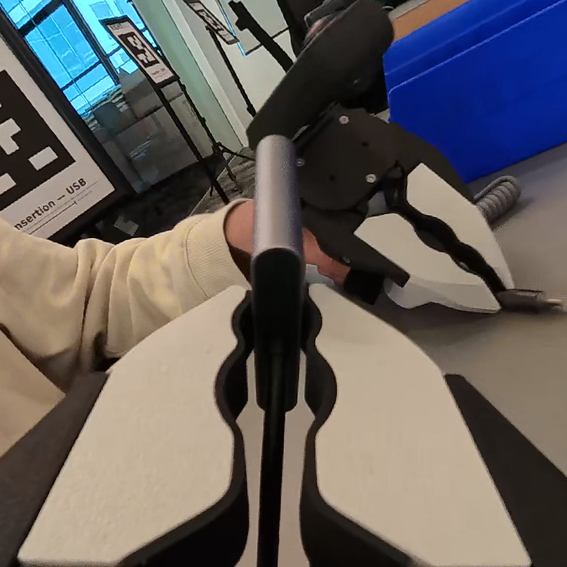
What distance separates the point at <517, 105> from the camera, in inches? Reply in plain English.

Somewhere near 15.6 in.

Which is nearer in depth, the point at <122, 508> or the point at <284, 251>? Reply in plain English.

The point at <122, 508> is closer to the camera.

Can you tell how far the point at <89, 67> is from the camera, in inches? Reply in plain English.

The point at <89, 67> sits about 193.0 in away.

